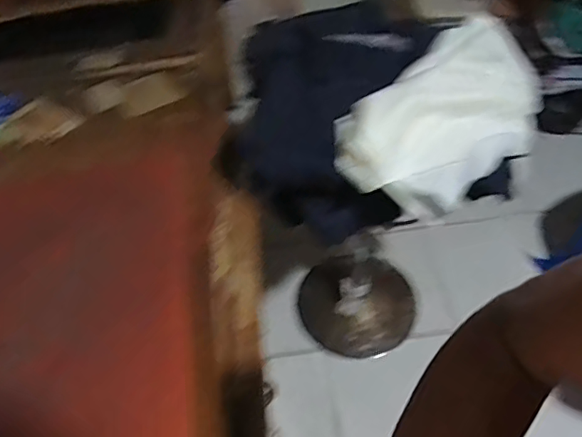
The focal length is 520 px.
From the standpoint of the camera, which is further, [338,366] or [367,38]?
[338,366]

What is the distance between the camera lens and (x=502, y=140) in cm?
90.8

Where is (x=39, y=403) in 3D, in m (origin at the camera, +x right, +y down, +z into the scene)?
(-0.211, 0.155, 0.446)

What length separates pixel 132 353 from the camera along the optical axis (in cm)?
47.9

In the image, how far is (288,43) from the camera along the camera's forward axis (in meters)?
0.99

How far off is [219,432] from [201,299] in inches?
5.05

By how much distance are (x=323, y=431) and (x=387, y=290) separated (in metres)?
0.46

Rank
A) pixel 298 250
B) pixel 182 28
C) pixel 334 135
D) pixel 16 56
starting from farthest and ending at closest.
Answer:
pixel 298 250 → pixel 182 28 → pixel 16 56 → pixel 334 135

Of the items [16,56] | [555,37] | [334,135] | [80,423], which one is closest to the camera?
[80,423]

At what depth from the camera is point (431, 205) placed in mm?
809

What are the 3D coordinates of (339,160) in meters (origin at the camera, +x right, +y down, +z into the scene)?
(0.075, -0.091, 0.806)

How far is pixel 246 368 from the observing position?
69.0 cm

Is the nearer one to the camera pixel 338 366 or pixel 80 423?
pixel 80 423

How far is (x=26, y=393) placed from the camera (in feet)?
1.48

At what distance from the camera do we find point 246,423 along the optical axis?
640 millimetres

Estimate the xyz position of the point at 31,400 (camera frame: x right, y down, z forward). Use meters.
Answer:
(-0.218, 0.153, 0.447)

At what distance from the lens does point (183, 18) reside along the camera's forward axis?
1.32 m

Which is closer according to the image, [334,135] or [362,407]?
[334,135]

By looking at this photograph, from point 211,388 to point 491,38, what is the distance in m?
0.82

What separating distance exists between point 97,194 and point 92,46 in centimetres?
82.0

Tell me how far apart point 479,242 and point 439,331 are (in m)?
0.35

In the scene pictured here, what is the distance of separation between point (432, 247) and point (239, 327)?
1106 millimetres

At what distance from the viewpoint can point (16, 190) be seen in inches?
23.83
